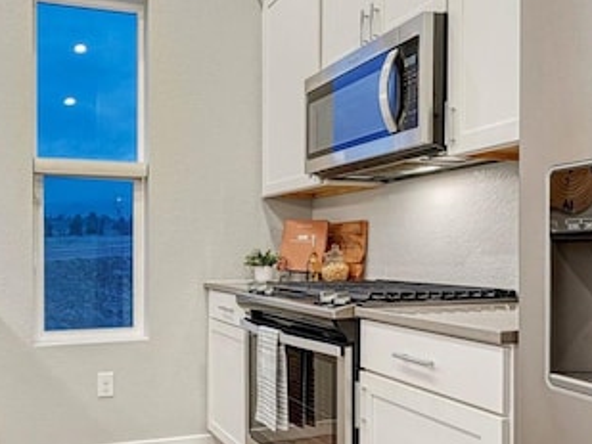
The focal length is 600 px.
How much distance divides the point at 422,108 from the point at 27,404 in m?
2.22

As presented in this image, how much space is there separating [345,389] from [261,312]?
0.62 m

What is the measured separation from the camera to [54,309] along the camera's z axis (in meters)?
2.94

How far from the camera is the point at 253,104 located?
3.36 m

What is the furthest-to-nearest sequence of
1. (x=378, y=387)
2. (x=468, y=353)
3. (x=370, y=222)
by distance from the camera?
(x=370, y=222), (x=378, y=387), (x=468, y=353)

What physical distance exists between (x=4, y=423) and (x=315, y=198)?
2.00m

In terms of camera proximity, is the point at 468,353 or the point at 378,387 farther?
the point at 378,387

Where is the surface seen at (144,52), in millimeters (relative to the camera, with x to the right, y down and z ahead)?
(-816, -905, 3186)

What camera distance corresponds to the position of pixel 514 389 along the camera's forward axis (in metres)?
1.40

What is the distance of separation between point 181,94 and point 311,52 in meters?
0.75

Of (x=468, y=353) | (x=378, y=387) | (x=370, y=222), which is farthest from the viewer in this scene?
(x=370, y=222)

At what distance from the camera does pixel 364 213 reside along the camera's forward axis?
305 cm

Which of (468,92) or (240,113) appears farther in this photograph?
(240,113)

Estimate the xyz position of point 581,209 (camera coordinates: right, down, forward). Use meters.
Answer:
(0.52, -0.02, 1.24)

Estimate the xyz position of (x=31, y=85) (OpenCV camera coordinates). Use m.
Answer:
(-1.30, -0.68, 2.84)

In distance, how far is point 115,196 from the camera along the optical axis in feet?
10.2

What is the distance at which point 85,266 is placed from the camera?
3.03 metres

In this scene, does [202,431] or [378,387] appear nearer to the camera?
[378,387]

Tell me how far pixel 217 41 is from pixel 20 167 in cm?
126

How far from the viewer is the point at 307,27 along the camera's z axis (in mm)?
2894

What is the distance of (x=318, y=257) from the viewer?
124 inches

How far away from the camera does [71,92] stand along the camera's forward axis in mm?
3041

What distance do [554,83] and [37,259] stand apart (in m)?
2.44
